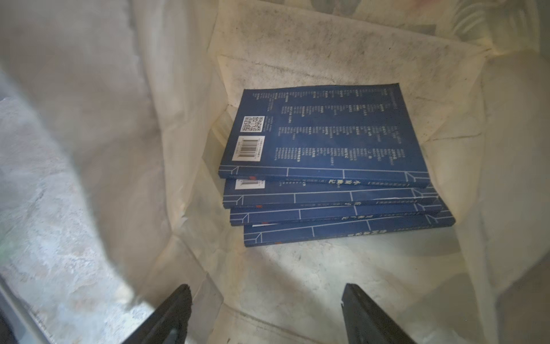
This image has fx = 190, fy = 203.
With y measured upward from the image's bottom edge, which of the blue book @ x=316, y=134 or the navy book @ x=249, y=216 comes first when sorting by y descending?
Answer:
the blue book
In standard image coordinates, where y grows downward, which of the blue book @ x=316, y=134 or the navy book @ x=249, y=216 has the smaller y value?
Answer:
the blue book
